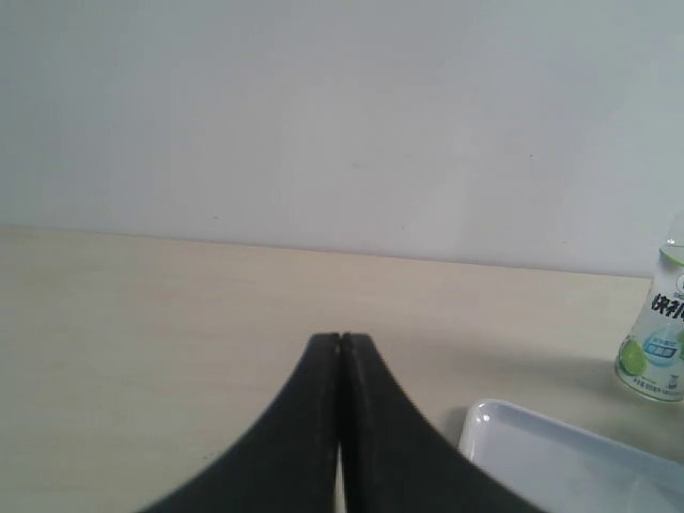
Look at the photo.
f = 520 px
Depth aside, aligning with the white tray at column 556, row 461 needs a move of 164 millimetres right and 235 millimetres down.
Seen from the camera, the white tray at column 556, row 461 lies at a depth of 407 millimetres.
